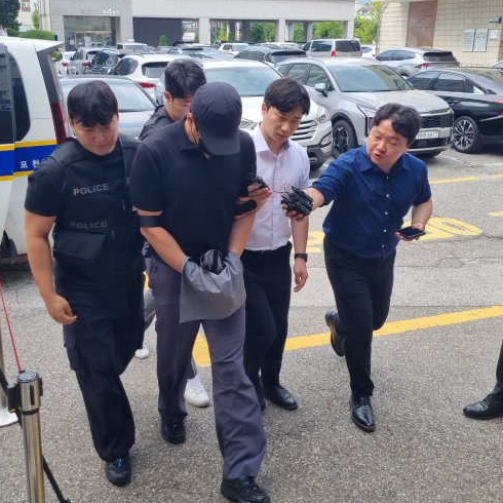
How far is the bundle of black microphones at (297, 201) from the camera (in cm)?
253.7
